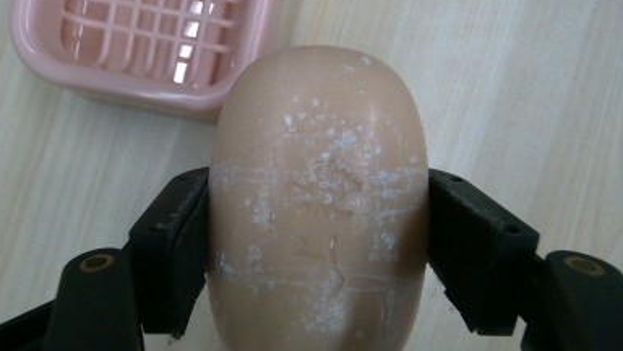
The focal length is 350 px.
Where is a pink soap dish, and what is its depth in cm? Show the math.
Location: (93, 36)
Edges: (17, 47), (266, 47)
Size in the image = 266 − 17 = 249 px
Real size ≈ 8.5 cm
Distance from the camera = focal length × real size ÷ size in the image = 350 × 8.5 ÷ 249 = 11.9 cm
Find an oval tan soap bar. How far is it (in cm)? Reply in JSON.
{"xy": [318, 239], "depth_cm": 7.4}
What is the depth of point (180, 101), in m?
0.12
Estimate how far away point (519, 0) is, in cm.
15.3
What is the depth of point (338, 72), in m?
0.08
